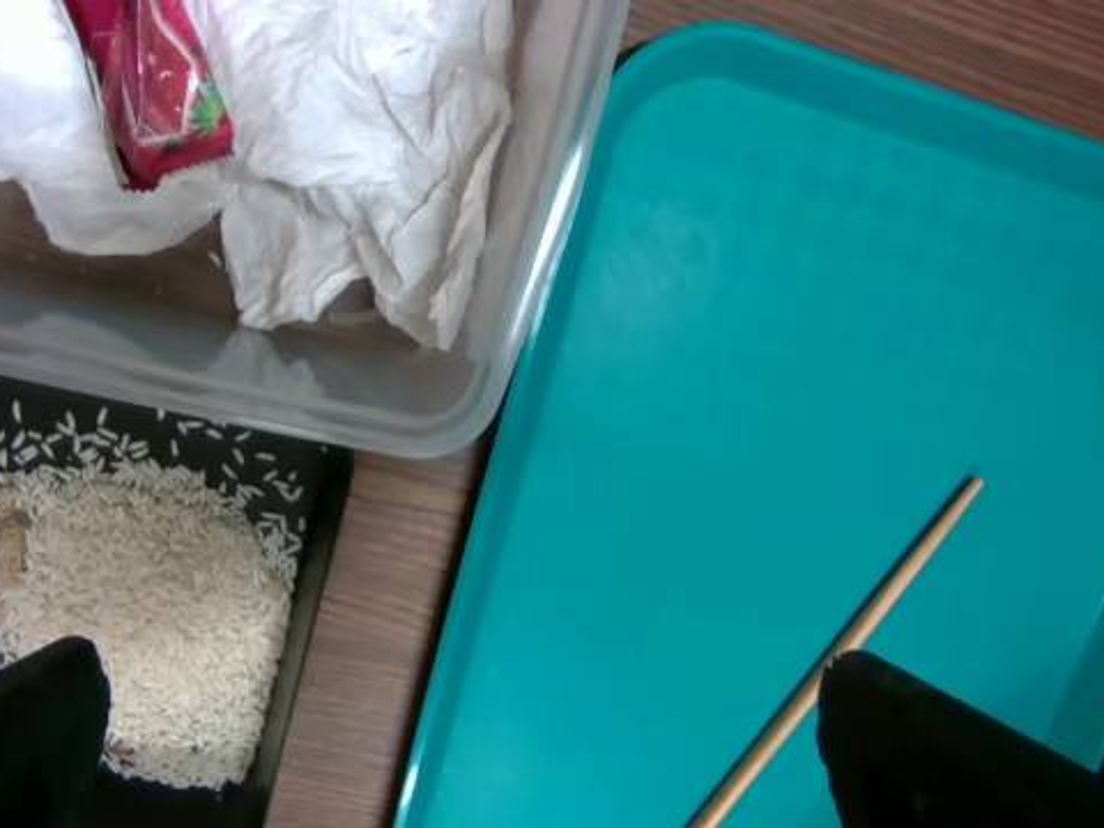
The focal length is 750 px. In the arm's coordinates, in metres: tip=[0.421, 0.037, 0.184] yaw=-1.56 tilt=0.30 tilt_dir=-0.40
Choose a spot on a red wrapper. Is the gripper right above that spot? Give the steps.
Red wrapper: at (171, 129)
Where the gripper would land: (402, 417)
Gap right in the image ≈ -0.069 m
Gap up in the image ≈ 0.093 m
Image right, in the arm's axes = (cos(yaw), sin(yaw)) = (cos(-1.56), sin(-1.56)) = (0.011, -1.000)
Image up, in the arm's axes = (-sin(yaw), cos(yaw)) = (1.000, 0.011)
Move = gap right × image right + gap up × image up = -0.069 × (0.011, -1.000) + 0.093 × (1.000, 0.011) = (0.092, 0.070) m
Target = tip + move = (0.421, 0.037) + (0.092, 0.070) = (0.513, 0.107) m
Length of the move = √(0.092² + 0.070²) = 0.116 m
Lined up (within 0.02 m)? 0.116 ≥ 0.02, so no
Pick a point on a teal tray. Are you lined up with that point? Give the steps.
Teal tray: at (870, 311)
Where the gripper would land: (402, 417)
Gap right in the image ≈ 0.180 m
Gap up in the image ≈ 0.040 m
Image right, in the arm's axes = (cos(yaw), sin(yaw)) = (cos(-1.56), sin(-1.56)) = (0.011, -1.000)
Image up, in the arm's axes = (-sin(yaw), cos(yaw)) = (1.000, 0.011)
Move = gap right × image right + gap up × image up = 0.180 × (0.011, -1.000) + 0.040 × (1.000, 0.011) = (0.042, -0.180) m
Target = tip + move = (0.421, 0.037) + (0.042, -0.180) = (0.463, -0.143) m
Length of the move = √(0.042² + (-0.180)²) = 0.185 m
Lined up (within 0.02 m)? 0.185 ≥ 0.02, so no
